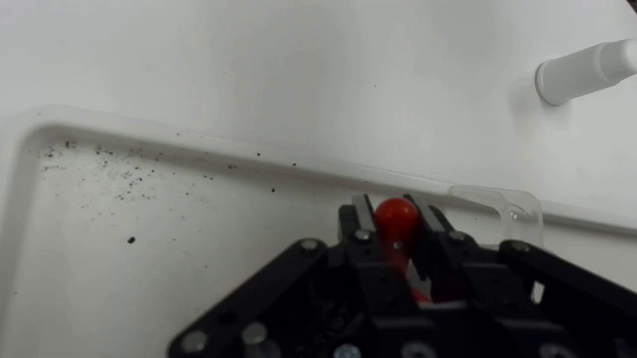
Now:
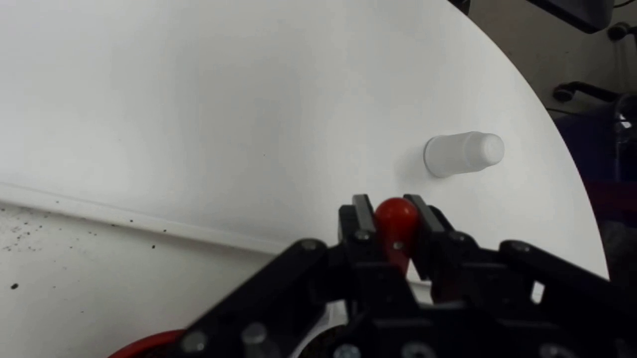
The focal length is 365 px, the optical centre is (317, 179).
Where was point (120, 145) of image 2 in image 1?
[225, 79]
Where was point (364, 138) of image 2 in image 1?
[473, 65]
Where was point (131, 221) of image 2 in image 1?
[258, 154]
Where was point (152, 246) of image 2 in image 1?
[272, 190]
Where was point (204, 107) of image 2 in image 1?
[308, 35]
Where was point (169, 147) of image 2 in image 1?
[277, 80]
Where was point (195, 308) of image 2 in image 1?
hidden
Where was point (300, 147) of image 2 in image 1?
[411, 77]
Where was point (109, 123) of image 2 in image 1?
[212, 54]
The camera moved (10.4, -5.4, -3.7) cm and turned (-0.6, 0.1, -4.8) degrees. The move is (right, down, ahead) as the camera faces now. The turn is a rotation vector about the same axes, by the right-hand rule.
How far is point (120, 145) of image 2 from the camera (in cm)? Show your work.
In image 1: (225, 79)
Lens distortion: small
Without the rotation = (225, 79) rotated by (0.6, -0.1, 4.8) degrees = (233, 67)
Parallax in x = 233 - 120 = 113 px
Pixels from centre = 233 - 317 = -84 px
Depth = (focal length * move right - pixels from centre * move ahead) / parallax = (365 * 10.4 - (-84) * (-3.7)) / 113 = (3796 - 310.8) / 113 = 3485.2 / 113 = 30.8 cm
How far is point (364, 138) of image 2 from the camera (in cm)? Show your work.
In image 1: (473, 65)
Lens distortion: small
Without the rotation = (473, 65) rotated by (0.6, -0.1, 4.8) degrees = (482, 74)
Parallax in x = 482 - 364 = 118 px
Pixels from centre = 482 - 317 = 165 px
Depth = (focal length * move right - pixels from centre * move ahead) / parallax = (365 * 10.4 - 165 * (-3.7)) / 118 = (3796 - (-610.5)) / 118 = 4406.5 / 118 = 37.3 cm
